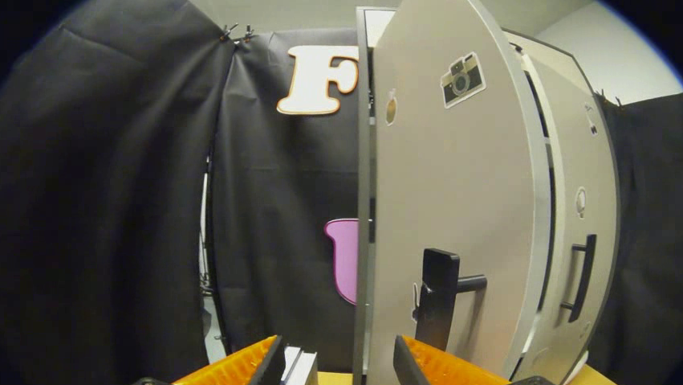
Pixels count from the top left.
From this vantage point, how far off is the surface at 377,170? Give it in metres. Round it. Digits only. 0.34
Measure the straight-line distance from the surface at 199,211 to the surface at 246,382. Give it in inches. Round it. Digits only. 24
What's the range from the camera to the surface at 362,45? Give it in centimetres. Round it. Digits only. 37
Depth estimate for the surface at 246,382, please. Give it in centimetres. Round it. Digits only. 8
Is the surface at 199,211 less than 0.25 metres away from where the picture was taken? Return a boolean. false
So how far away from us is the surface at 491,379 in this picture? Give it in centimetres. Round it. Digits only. 7
